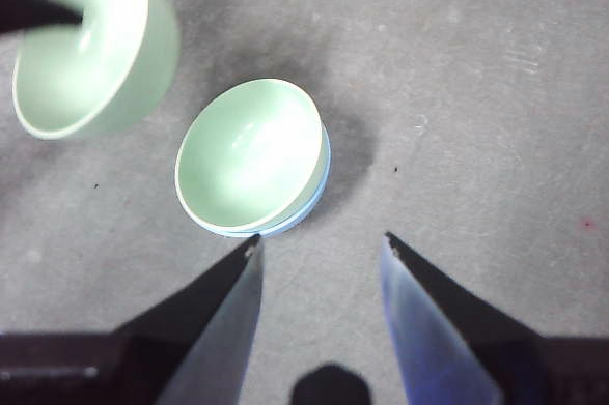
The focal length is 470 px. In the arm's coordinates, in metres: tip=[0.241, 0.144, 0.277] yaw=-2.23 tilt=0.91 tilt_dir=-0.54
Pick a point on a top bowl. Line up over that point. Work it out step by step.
Top bowl: pixel (249, 151)
Going straight down, the gripper lands at: (371, 361)
Error right in the image ≈ -0.104 m
Error up in the image ≈ 0.177 m
Image right, in the arm's axes = (cos(yaw), sin(yaw)) = (cos(-2.23), sin(-2.23)) = (-0.612, -0.790)
Image up, in the arm's axes = (-sin(yaw), cos(yaw)) = (0.790, -0.612)
Move = error right × image right + error up × image up = -0.104 × (-0.612, -0.790) + 0.177 × (0.790, -0.612) = (0.203, -0.026) m
Goal = tip + move = (0.241, 0.144) + (0.203, -0.026) = (0.444, 0.118) m
Distance to move = √(0.203² + (-0.026)²) = 0.205 m
Lined up before the move (within 0.02 m)? 0.205 ≥ 0.02, so no
